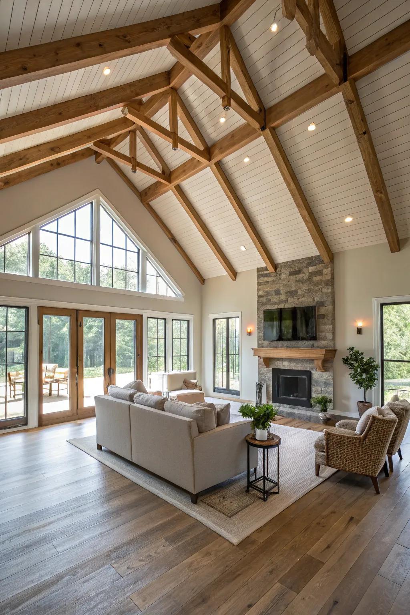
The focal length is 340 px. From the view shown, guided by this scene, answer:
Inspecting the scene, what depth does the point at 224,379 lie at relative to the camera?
9.20 metres

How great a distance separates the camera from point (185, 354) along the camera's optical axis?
9516 millimetres

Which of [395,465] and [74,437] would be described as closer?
[395,465]

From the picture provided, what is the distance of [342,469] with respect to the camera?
3693 mm

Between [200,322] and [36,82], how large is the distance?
271 inches

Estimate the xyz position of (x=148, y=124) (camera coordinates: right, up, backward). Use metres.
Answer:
(-0.92, 2.98, -5.55)

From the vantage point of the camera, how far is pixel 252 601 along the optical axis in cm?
214

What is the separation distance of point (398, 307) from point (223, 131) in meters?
4.57

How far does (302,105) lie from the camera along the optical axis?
193 inches

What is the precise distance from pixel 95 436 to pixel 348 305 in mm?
5287

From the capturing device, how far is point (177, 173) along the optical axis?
728 cm

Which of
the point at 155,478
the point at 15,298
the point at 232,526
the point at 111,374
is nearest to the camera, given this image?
the point at 232,526

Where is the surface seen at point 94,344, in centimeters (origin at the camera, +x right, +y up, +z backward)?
(-235, -78, -728)

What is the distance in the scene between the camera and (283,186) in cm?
637

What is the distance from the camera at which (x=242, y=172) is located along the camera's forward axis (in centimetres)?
660

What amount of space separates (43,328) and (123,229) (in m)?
2.99

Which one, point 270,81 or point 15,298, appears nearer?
point 270,81

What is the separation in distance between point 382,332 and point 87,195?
21.6 ft

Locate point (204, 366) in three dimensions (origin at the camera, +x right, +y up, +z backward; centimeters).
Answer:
(-2, -168, -973)

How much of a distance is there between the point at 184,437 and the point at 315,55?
444cm

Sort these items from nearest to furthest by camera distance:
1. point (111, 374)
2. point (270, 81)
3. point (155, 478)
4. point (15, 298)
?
point (155, 478) → point (270, 81) → point (15, 298) → point (111, 374)

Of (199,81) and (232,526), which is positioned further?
(199,81)

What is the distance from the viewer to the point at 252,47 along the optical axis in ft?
15.6
